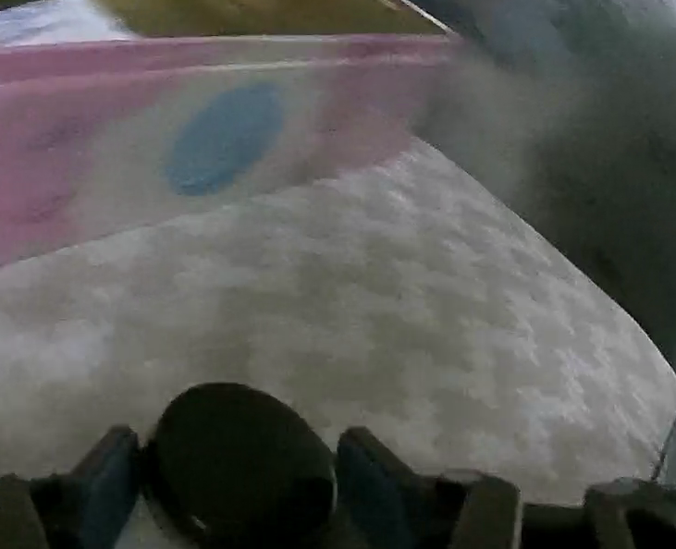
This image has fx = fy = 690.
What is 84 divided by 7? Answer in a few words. It is twelve
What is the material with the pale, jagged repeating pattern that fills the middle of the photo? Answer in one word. Fabric
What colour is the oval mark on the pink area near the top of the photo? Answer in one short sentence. The oval mark is blue.
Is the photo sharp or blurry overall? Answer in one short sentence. The photo is rather blurry.
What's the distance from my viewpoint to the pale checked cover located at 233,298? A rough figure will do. About 21 cm from the camera.
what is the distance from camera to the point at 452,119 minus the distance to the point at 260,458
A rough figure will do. It's 35 cm farther away.
